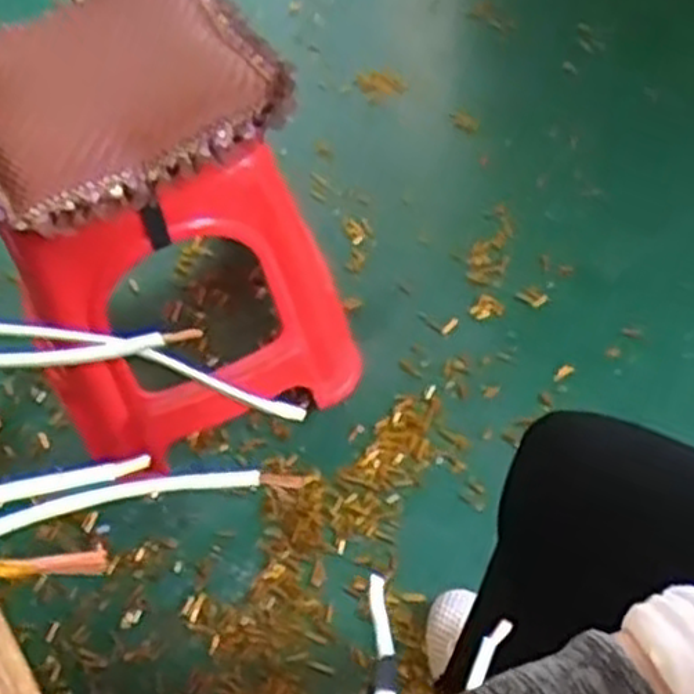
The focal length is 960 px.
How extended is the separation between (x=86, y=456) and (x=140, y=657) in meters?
0.31

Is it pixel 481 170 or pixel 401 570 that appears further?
pixel 481 170

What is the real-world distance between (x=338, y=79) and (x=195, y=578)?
2.914 ft

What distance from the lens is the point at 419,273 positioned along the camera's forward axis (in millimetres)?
1427

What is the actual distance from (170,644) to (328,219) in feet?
2.25

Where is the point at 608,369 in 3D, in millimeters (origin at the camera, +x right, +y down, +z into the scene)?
(364, 32, 1320)

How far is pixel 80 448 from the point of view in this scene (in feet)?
4.32

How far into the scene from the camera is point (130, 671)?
1.13 meters

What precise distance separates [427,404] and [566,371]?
198 mm

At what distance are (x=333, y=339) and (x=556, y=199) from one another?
47.6 centimetres

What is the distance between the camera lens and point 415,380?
4.343 feet

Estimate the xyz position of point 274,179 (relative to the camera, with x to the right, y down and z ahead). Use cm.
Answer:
(-8.0, -18.7, 108.9)

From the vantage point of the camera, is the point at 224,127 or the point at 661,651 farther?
the point at 224,127

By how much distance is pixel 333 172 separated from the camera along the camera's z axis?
5.087 feet

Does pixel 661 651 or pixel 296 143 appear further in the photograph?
pixel 296 143

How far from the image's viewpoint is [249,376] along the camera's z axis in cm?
124.7

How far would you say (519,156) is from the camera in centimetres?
150.4

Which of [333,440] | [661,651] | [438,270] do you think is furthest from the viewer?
[438,270]

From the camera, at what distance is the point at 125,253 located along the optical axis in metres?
0.98

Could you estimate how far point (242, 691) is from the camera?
1108mm

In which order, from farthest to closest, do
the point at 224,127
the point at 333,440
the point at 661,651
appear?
the point at 333,440 > the point at 224,127 > the point at 661,651

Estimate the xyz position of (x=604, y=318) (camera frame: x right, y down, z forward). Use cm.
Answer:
(36.6, -4.0, 135.3)

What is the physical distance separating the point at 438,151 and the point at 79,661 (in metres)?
0.91
